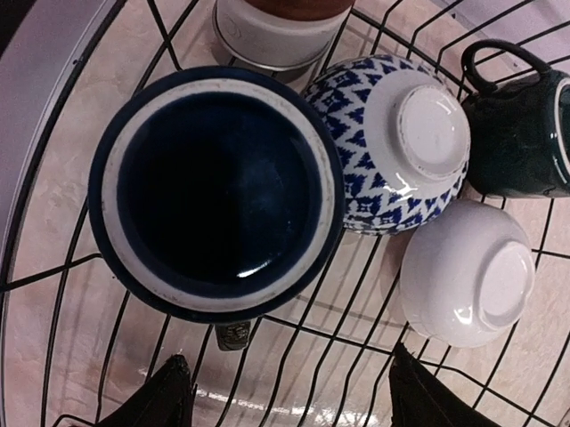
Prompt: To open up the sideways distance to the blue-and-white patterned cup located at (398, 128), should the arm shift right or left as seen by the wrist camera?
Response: left

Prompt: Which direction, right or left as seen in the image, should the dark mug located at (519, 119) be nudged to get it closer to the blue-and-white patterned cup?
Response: left

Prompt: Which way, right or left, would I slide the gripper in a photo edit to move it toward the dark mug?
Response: right

